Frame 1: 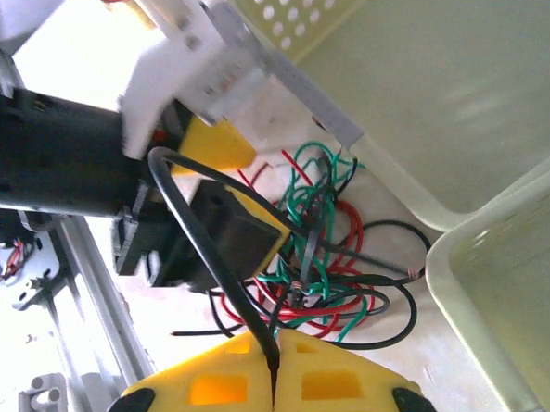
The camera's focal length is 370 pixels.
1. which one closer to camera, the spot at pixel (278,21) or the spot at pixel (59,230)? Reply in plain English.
Pretty sure it's the spot at pixel (278,21).
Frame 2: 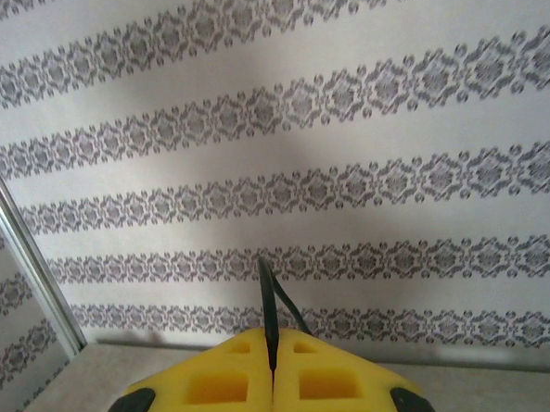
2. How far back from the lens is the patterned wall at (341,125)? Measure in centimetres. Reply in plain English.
Looks like 52.8 centimetres.
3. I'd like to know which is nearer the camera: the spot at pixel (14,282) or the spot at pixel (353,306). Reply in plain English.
It's the spot at pixel (353,306).
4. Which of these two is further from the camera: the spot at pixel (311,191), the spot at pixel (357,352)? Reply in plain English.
That would be the spot at pixel (357,352).
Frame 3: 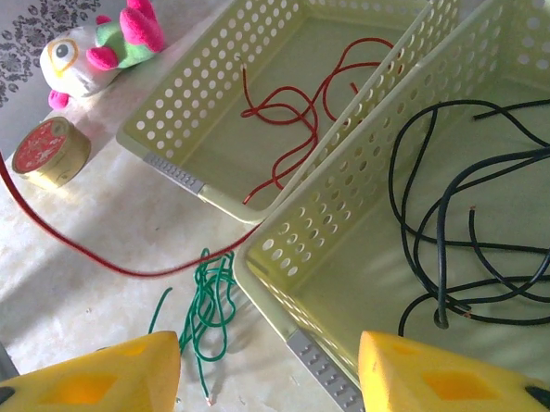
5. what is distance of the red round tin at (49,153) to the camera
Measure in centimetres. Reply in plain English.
Estimated at 46.2 centimetres.
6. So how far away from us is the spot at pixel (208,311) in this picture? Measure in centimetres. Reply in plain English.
The spot at pixel (208,311) sits about 31.1 centimetres away.
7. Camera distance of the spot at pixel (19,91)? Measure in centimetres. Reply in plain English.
It's roughly 61.6 centimetres from the lens.
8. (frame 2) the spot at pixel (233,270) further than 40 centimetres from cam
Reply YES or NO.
YES.
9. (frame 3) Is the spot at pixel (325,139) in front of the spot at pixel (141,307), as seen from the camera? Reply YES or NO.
YES.
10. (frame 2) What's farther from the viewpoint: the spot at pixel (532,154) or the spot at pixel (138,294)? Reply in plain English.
I think the spot at pixel (138,294).
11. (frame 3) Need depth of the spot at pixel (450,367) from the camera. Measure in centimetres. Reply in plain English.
I'd say 7.2 centimetres.
